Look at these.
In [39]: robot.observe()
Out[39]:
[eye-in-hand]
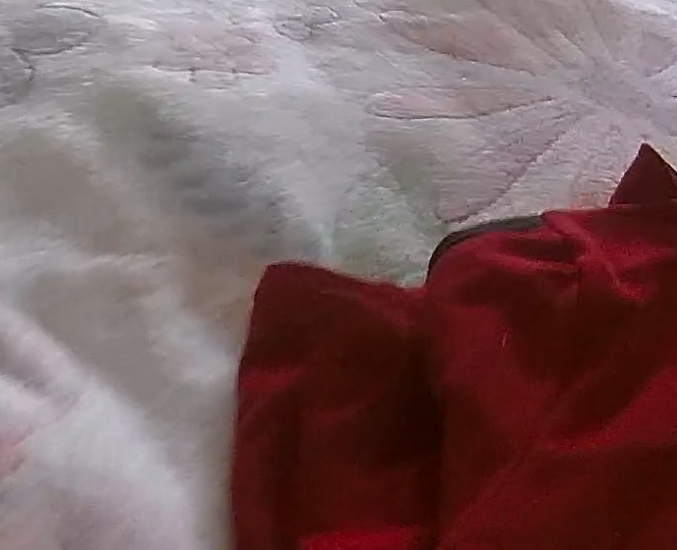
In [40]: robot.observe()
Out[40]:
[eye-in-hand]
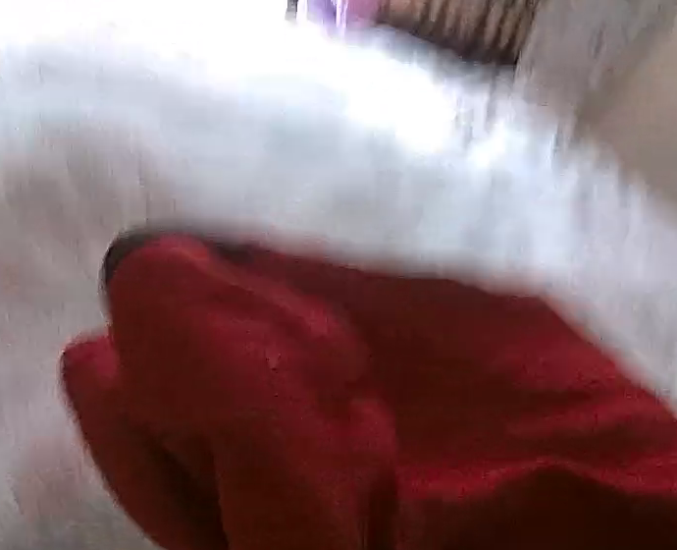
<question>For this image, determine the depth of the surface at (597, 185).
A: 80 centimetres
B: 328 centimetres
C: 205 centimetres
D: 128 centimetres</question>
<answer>D: 128 centimetres</answer>
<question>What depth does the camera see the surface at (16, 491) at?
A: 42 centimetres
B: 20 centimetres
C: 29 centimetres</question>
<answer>C: 29 centimetres</answer>
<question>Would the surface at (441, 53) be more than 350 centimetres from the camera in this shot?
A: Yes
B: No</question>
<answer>B: No</answer>
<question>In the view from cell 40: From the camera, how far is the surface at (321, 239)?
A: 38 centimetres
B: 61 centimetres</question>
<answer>B: 61 centimetres</answer>
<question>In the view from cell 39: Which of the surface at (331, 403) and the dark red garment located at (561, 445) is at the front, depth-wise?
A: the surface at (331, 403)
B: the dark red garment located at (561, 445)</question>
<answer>B: the dark red garment located at (561, 445)</answer>
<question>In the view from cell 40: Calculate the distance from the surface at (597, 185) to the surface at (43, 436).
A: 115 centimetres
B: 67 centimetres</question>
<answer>A: 115 centimetres</answer>
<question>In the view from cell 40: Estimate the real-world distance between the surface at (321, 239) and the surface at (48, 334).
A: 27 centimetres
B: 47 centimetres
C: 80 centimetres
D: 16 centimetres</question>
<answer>A: 27 centimetres</answer>
